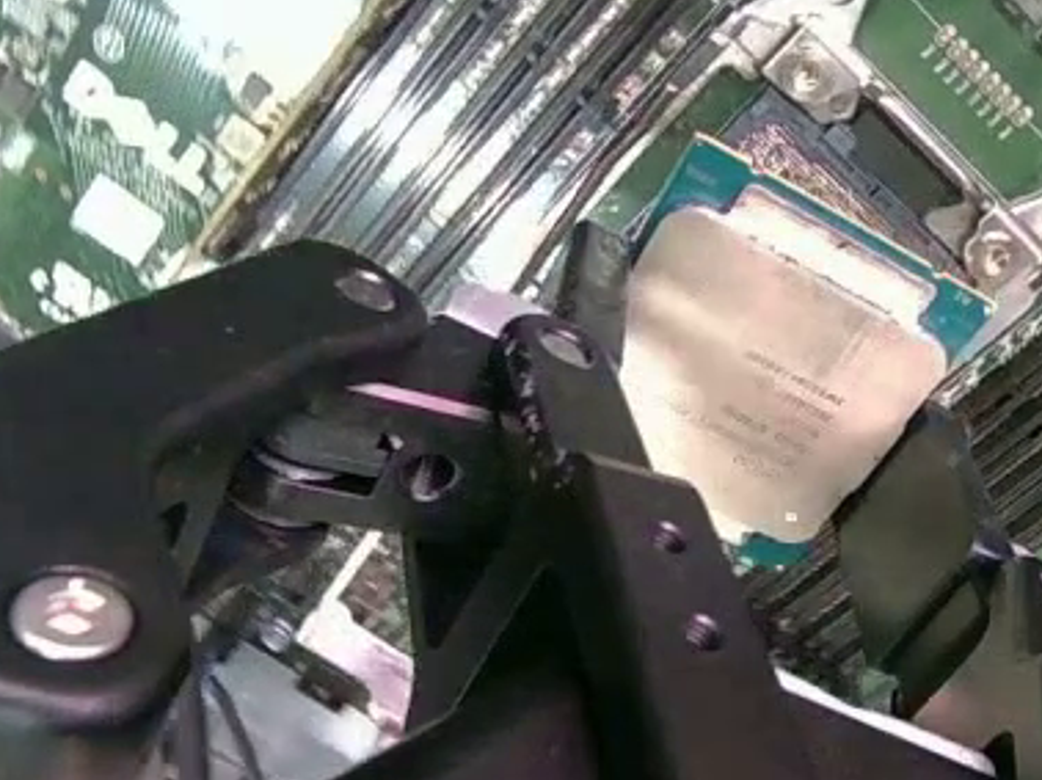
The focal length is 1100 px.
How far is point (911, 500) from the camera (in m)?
0.15
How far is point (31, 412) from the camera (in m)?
0.07
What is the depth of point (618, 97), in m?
0.18
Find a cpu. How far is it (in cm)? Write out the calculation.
Pixel: (787, 337)
Endpoints: (627, 289), (891, 444)
Apparent size = √((891 - 627)² + (444 - 289)²) = 306 px
True size ≈ 4.2 cm
Distance = focal length · true size / apparent size = 1100 · 4.2 / 306 = 15.1 cm
